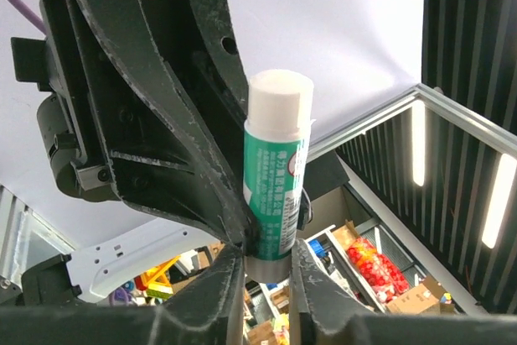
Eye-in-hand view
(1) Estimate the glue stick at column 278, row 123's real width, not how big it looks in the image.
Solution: In reality, the glue stick at column 278, row 123 is 2 centimeters wide.
